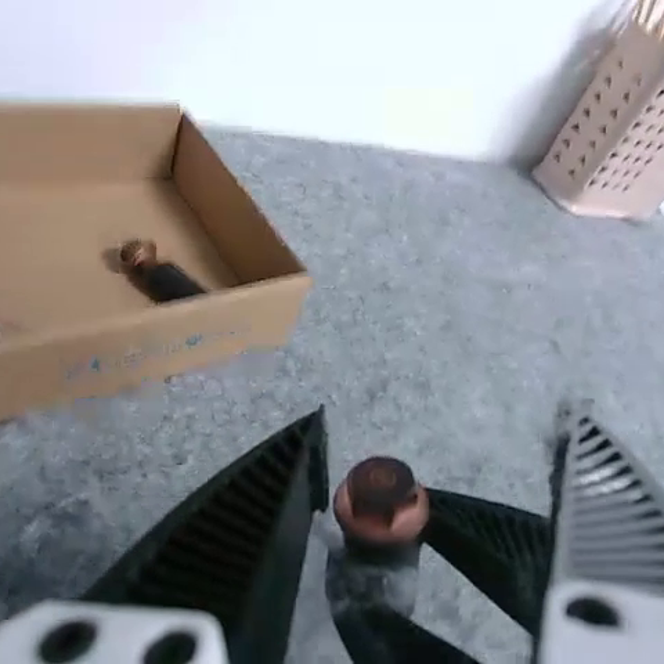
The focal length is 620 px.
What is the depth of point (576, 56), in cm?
53.4
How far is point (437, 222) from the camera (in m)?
0.493
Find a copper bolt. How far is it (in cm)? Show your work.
Pixel: (382, 508)
Edges: (334, 500), (428, 500)
Span in the image = 428 - 334 = 94 px
Real span ≈ 1.9 cm
Distance from the camera = focal length * real span / span in the image = 620 * 1.9 / 94 = 12.5 cm
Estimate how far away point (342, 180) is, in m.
0.481
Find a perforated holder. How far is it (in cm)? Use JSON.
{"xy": [653, 114], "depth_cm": 50.8}
